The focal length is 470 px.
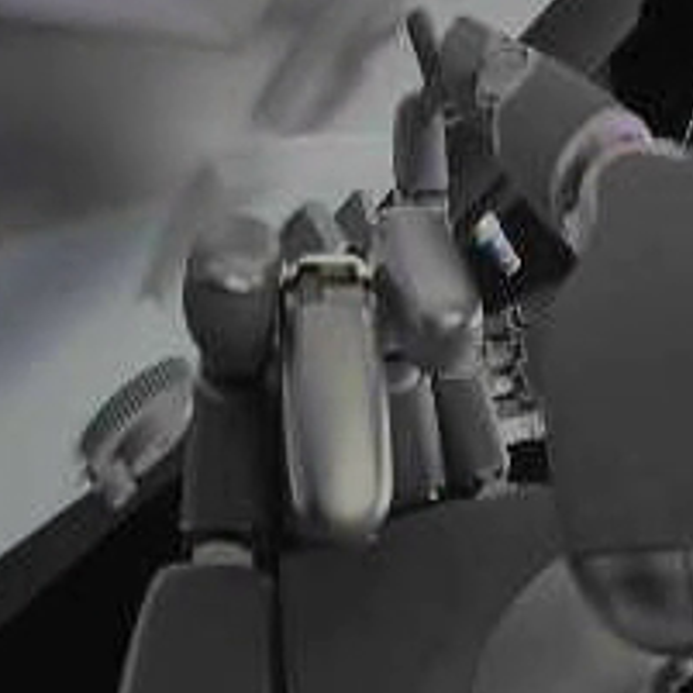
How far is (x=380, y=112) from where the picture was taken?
0.567 ft

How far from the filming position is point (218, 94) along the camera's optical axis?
0.10 meters

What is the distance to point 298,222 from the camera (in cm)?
18.0

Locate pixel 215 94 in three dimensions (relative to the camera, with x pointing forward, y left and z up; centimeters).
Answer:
(10.4, 3.3, 4.5)

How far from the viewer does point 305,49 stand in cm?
11.1

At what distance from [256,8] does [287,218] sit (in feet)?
0.32

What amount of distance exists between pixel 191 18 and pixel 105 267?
67mm

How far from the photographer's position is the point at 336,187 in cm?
20.2

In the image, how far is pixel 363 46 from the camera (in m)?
0.12

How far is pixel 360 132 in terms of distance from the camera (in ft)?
0.57

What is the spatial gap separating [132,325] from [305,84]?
94 mm

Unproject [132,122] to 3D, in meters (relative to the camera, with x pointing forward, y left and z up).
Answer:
(0.092, 0.048, 0.034)

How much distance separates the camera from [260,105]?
119 millimetres

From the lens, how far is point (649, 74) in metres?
2.38

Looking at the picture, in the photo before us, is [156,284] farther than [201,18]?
Yes

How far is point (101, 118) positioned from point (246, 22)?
1.34 inches

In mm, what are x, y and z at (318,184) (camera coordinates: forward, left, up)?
(187, 12, 52)

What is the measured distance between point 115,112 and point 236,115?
37 mm
